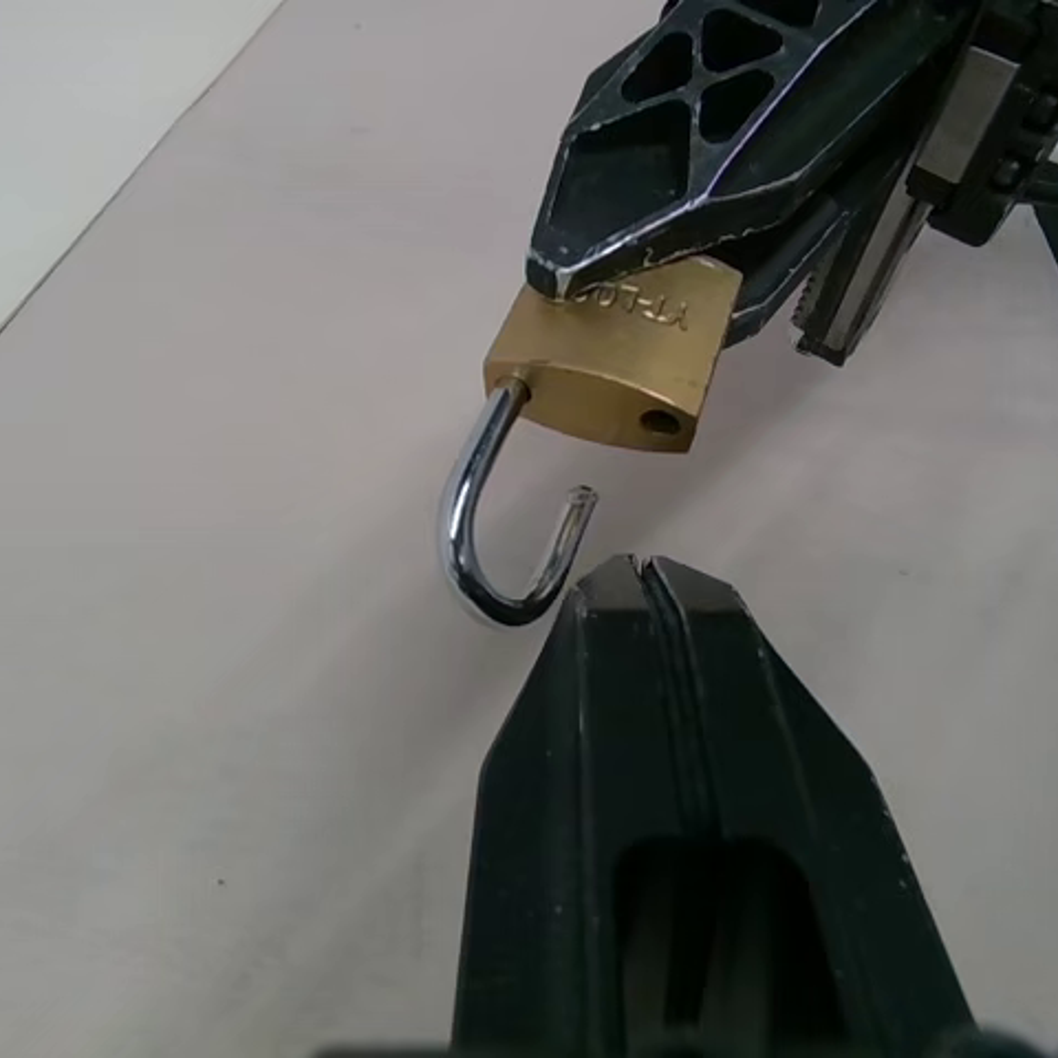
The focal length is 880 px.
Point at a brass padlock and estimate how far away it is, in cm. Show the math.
Location: (605, 371)
Edges: (512, 308), (712, 369)
Span in the image = √((712 − 512)² + (369 − 308)²) = 209 px
Physical span ≈ 2.3 cm
Depth = focal length × physical span / span in the image = 880 × 2.3 / 209 = 9.7 cm
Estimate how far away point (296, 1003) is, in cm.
15.1
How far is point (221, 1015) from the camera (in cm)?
14.8
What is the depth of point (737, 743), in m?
0.065
